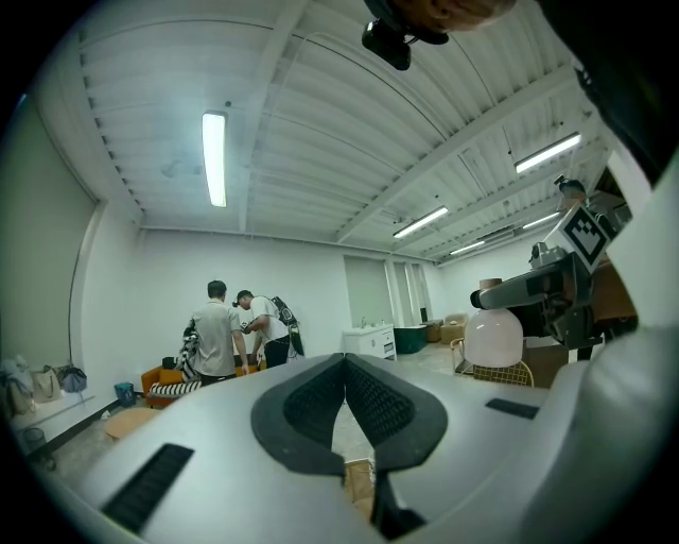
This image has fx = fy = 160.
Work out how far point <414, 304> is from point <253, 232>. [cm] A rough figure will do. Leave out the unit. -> 468
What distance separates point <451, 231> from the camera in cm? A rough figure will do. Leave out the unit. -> 384
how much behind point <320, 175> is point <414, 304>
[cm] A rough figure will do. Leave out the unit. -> 276
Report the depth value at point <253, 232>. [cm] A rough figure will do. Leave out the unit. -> 265
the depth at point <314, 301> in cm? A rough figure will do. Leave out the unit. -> 311
